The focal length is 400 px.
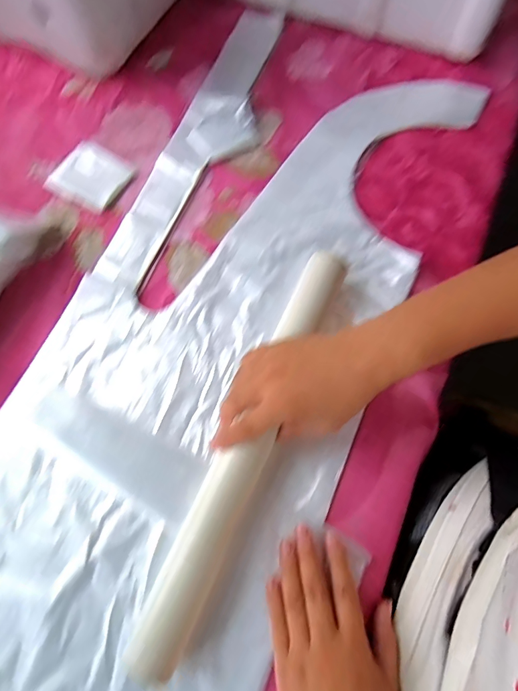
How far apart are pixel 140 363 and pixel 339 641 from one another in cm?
27.6

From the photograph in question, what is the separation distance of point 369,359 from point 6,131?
51.6 cm

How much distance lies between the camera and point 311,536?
319mm

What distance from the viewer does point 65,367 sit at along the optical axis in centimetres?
38.0

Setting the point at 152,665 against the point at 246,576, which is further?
the point at 246,576

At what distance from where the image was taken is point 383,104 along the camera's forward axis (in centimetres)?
46.2

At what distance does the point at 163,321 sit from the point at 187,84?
1.046 ft

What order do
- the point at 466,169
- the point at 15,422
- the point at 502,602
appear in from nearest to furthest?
1. the point at 502,602
2. the point at 15,422
3. the point at 466,169

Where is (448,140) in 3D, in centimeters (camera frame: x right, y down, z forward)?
(21.5, -23.3, 45.2)

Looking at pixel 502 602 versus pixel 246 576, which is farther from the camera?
pixel 246 576

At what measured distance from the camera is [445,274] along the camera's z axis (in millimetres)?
399

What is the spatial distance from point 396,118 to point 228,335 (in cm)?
32.4

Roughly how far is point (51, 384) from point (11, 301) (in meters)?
0.12

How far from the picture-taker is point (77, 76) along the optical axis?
50.6 centimetres

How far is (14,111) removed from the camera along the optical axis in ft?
1.64

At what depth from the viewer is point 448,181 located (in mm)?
435

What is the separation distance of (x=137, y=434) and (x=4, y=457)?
0.12 m

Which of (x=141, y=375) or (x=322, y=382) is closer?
(x=322, y=382)

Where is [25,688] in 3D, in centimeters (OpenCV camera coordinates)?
(-17.5, 25.6, 29.7)

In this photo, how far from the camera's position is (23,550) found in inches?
12.98

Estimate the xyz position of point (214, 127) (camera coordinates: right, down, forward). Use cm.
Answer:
(-5.2, -25.6, 46.6)

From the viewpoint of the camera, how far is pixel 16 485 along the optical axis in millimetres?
348

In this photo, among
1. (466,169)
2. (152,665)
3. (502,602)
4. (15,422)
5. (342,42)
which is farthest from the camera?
(342,42)
